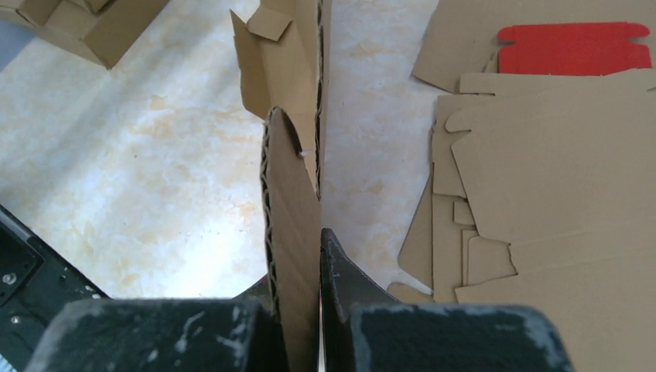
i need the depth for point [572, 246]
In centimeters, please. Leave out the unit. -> 32.8
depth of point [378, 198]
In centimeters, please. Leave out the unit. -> 39.5
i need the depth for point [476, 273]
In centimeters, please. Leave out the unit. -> 33.5
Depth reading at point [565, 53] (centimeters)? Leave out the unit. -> 39.5
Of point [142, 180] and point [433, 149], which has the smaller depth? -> point [433, 149]
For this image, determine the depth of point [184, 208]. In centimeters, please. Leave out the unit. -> 43.0
